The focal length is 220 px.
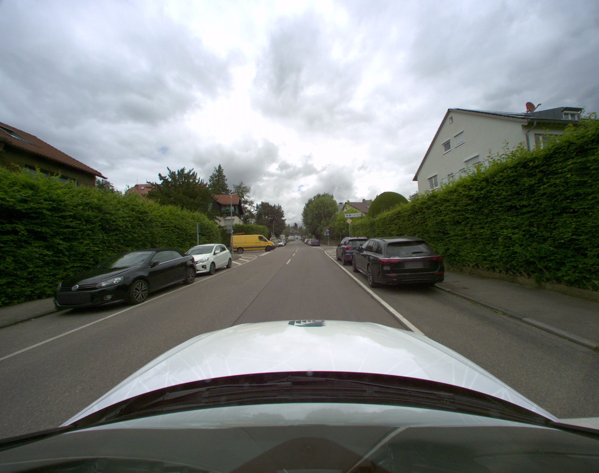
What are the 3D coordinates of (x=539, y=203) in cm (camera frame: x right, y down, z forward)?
(522, -70, 496)

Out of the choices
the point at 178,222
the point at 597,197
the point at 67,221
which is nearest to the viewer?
the point at 597,197

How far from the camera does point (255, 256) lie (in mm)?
20794

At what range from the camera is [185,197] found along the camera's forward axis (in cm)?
3120

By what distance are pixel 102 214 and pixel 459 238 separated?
544 inches

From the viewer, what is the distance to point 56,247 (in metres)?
7.37

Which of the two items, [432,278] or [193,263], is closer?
[432,278]

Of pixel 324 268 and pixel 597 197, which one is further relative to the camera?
pixel 324 268

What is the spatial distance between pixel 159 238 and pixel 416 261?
12.6 metres

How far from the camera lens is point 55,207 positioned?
7.50 metres

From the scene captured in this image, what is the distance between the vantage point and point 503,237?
20.0 feet

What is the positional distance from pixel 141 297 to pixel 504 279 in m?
10.0

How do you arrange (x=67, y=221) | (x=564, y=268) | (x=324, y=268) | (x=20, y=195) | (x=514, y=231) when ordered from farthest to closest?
(x=324, y=268), (x=67, y=221), (x=20, y=195), (x=514, y=231), (x=564, y=268)

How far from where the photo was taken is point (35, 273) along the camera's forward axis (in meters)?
6.68

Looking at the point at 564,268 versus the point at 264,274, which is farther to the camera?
the point at 264,274

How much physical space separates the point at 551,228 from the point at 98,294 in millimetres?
10284

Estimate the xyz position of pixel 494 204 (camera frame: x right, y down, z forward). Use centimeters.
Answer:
(529, -84, 622)

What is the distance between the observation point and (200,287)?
24.7 ft

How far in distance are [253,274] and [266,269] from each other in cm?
170

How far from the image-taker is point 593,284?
4367 mm

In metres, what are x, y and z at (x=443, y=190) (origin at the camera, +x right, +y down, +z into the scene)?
(5.29, -1.66, 8.47)

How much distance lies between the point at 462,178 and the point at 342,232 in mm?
37438

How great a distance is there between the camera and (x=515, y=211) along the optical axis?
5.73 metres
